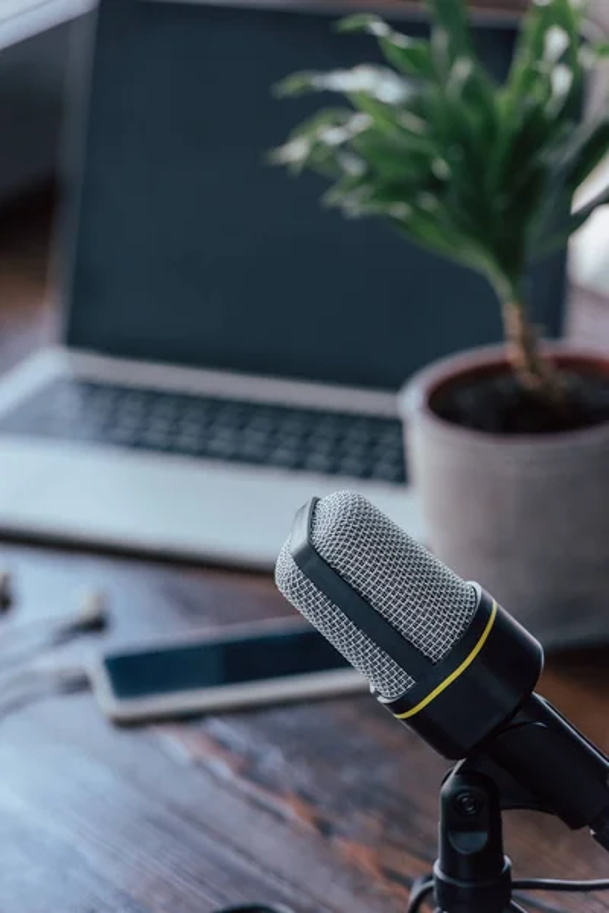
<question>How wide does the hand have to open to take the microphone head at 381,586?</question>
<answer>4.7 cm</answer>
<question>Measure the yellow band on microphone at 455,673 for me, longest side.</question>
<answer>5.2 cm</answer>
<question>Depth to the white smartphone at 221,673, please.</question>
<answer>110.0 cm</answer>
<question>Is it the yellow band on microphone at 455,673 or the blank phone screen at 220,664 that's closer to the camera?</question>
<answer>The yellow band on microphone</answer>
